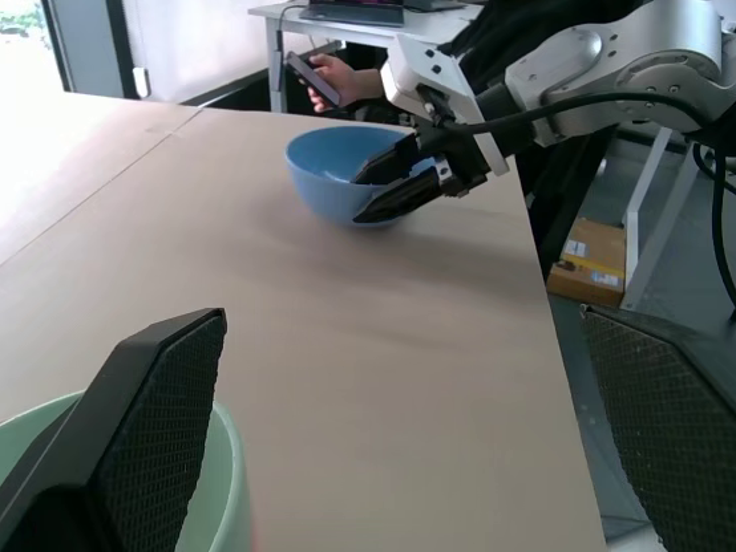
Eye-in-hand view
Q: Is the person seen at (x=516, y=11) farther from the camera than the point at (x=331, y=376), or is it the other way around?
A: The person seen at (x=516, y=11), by depth.
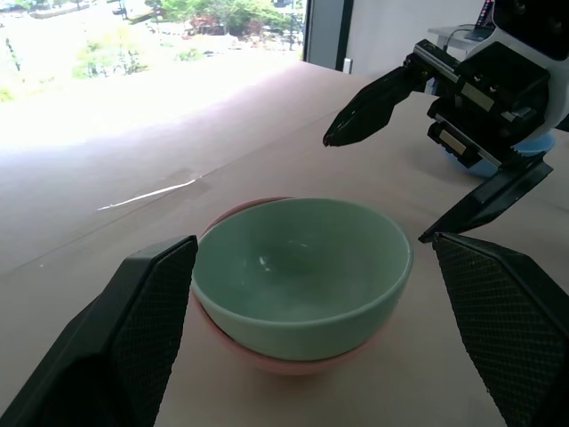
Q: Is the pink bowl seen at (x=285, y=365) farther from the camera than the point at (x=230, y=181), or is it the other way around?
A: The point at (x=230, y=181), by depth.
